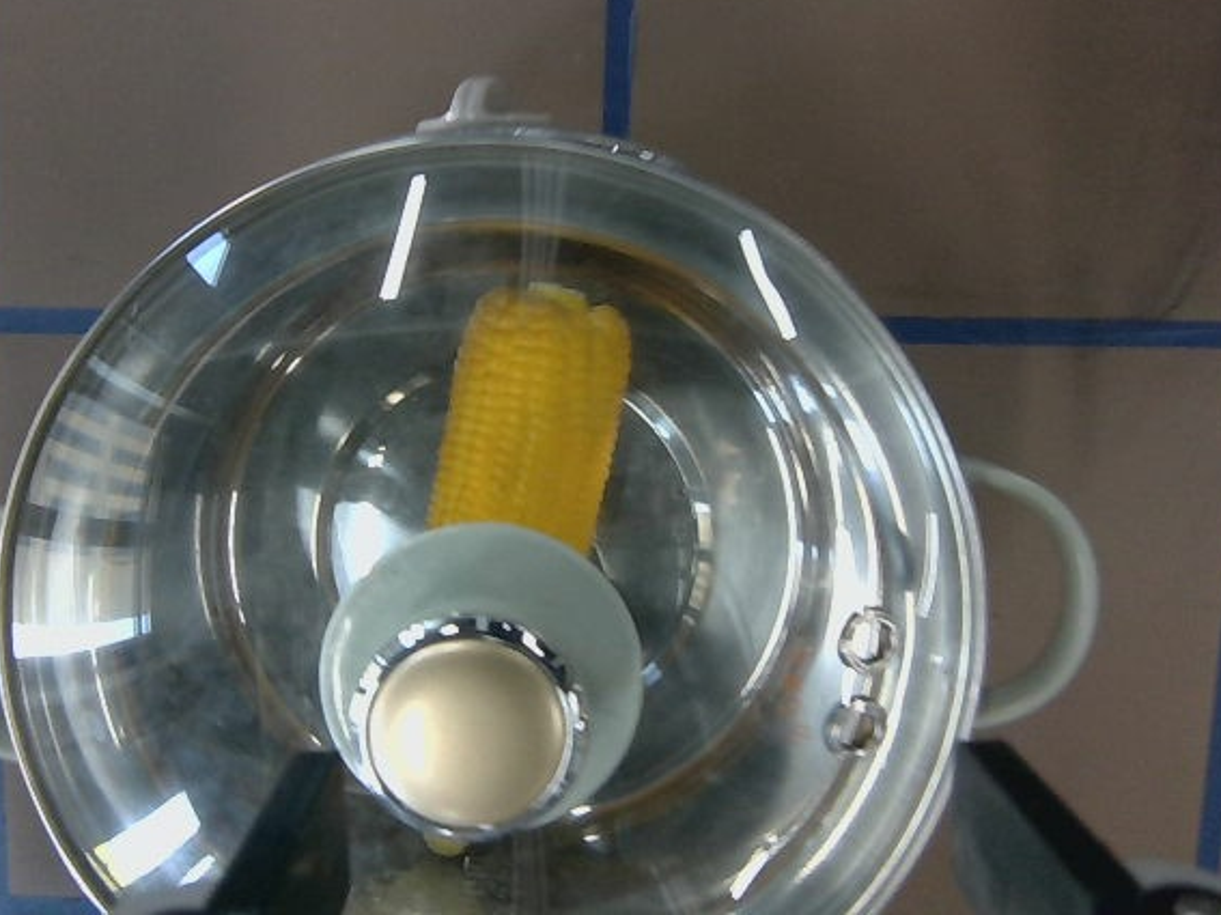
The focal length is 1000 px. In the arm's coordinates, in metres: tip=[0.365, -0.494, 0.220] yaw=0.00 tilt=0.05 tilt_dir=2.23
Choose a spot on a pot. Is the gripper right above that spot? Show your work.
Pot: pixel (694, 700)
Going straight down, the gripper lands at: (633, 664)
Gap right in the image ≈ 0.023 m
Gap up in the image ≈ -0.051 m
Image right, in the arm's axes = (cos(yaw), sin(yaw)) = (cos(0.00), sin(0.00)) = (1.000, 0.000)
Image up, in the arm's axes = (-sin(yaw), cos(yaw)) = (0.000, 1.000)
Move = gap right × image right + gap up × image up = 0.023 × (1.000, 0.000) + (-0.051) × (0.000, 1.000) = (0.023, -0.051) m
Goal = tip + move = (0.365, -0.494) + (0.023, -0.051) = (0.388, -0.545) m
Distance to move = √(0.023² + (-0.051)²) = 0.056 m
Lined up (within 0.02 m)? 0.056 ≥ 0.02, so no
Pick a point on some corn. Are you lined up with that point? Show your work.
Corn: pixel (541, 377)
Going straight down, the gripper lands at: (633, 664)
Gap right in the image ≈ -0.022 m
Gap up in the image ≈ 0.059 m
Image right, in the arm's axes = (cos(yaw), sin(yaw)) = (cos(0.00), sin(0.00)) = (1.000, 0.000)
Image up, in the arm's axes = (-sin(yaw), cos(yaw)) = (0.000, 1.000)
Move = gap right × image right + gap up × image up = -0.022 × (1.000, 0.000) + 0.059 × (0.000, 1.000) = (-0.022, 0.059) m
Goal = tip + move = (0.365, -0.494) + (-0.022, 0.059) = (0.343, -0.435) m
Distance to move = √((-0.022)² + 0.059²) = 0.063 m
Lined up (within 0.02 m)? 0.063 ≥ 0.02, so no
